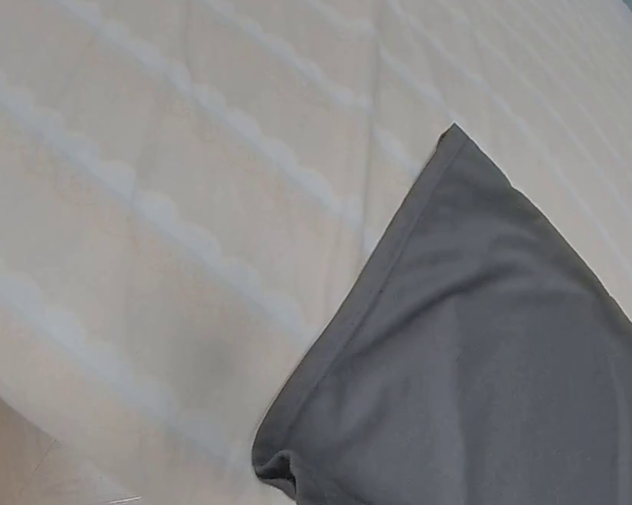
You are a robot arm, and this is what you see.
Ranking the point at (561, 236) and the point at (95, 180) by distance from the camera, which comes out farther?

point at (561, 236)

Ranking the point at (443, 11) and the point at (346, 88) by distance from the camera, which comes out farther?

point at (443, 11)

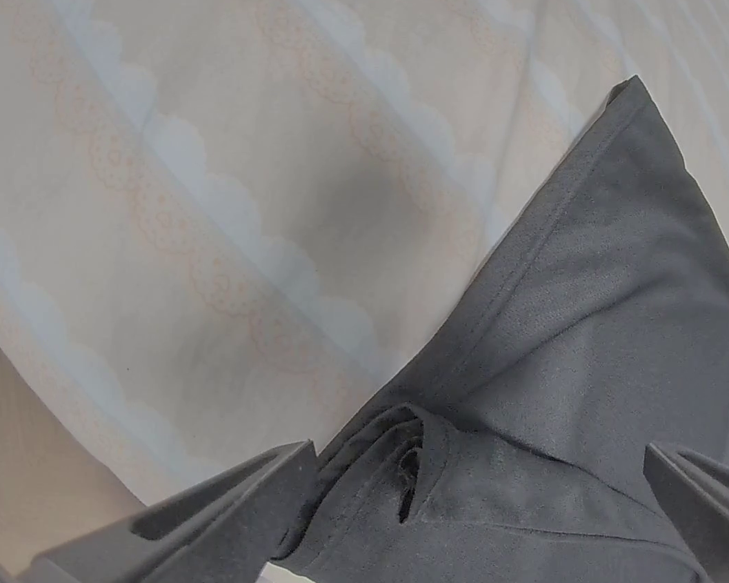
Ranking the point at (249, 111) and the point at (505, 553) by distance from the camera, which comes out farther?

point at (505, 553)

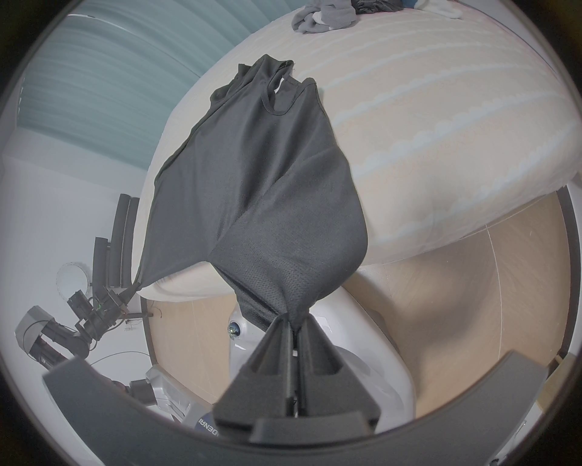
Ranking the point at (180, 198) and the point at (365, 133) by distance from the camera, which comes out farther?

point at (180, 198)

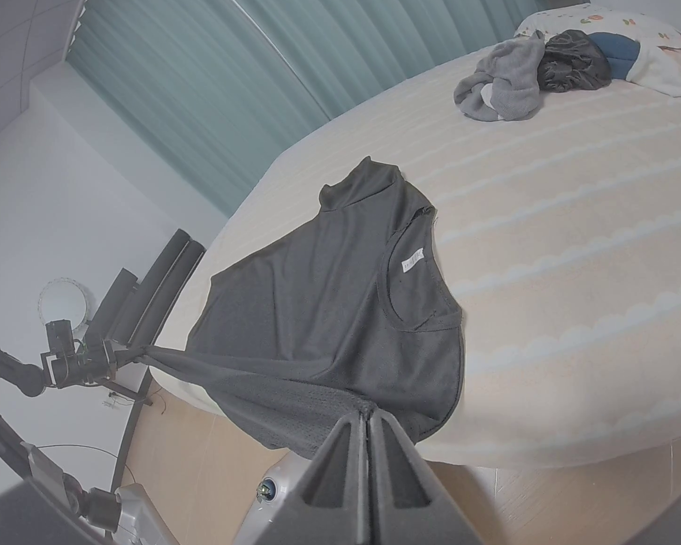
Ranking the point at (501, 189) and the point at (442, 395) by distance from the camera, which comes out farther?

point at (501, 189)

